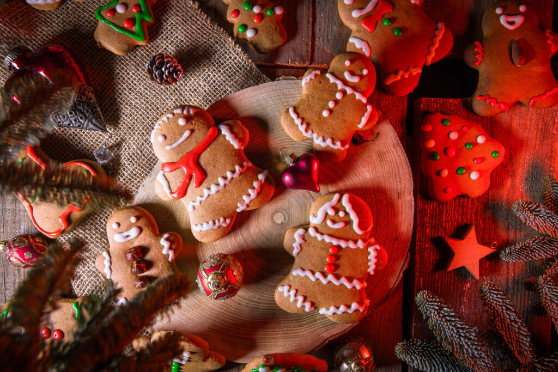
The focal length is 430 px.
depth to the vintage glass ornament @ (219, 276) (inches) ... 13.8
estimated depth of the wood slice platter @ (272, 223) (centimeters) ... 39.4
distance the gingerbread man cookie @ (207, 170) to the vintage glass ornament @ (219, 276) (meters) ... 0.090
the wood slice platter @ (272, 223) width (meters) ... 0.259
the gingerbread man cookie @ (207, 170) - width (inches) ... 3.4
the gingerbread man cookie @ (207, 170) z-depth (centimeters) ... 36.7
